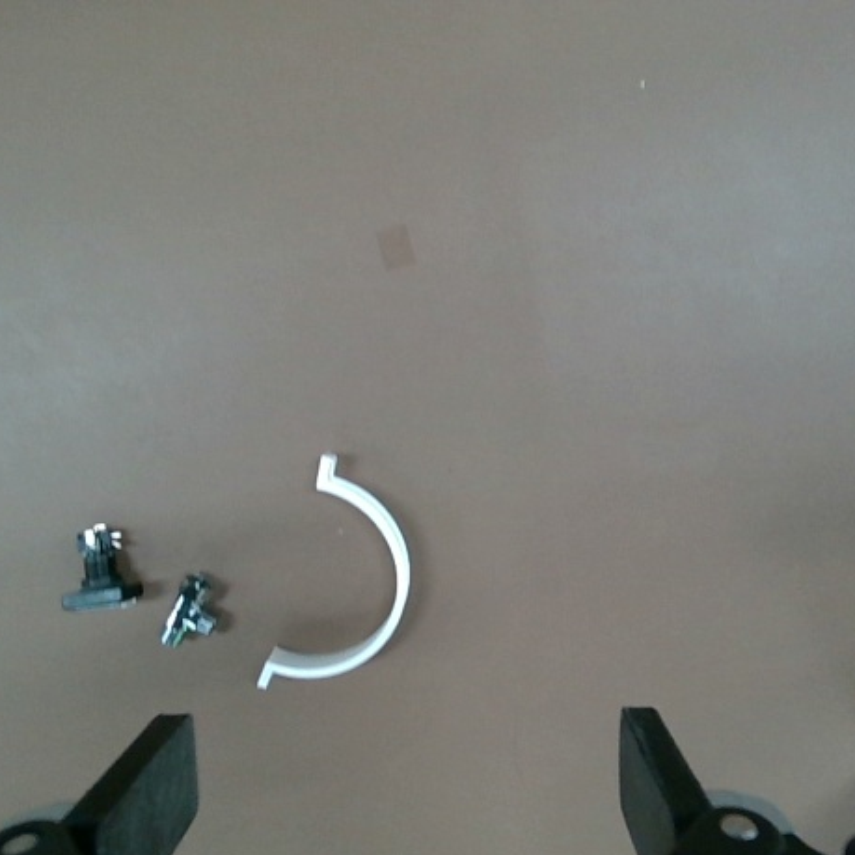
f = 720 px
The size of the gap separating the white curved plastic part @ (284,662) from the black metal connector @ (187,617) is 0.048 metres.
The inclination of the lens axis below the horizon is 83°.
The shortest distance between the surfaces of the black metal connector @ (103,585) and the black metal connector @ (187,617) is 0.029 metres.
